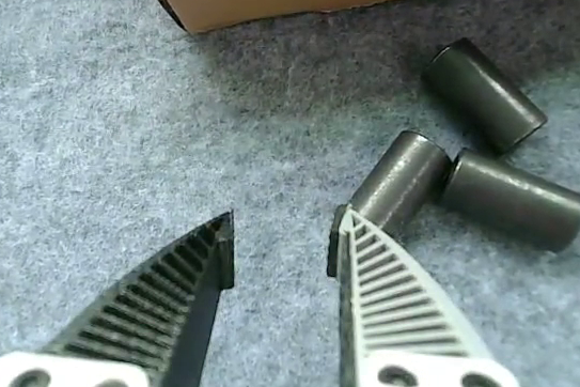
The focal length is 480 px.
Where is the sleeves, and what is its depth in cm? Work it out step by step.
Location: (508, 200)
Edges: (503, 231), (526, 172)
Size in pixels = √((526 − 503)² + (231 − 172)²) = 63 px
True size ≈ 1.7 cm
Depth = focal length × true size ÷ size in pixels = 480 × 1.7 ÷ 63 = 13.0 cm
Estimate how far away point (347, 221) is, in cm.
11.7
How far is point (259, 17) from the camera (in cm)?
15.5
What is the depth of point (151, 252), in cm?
14.7
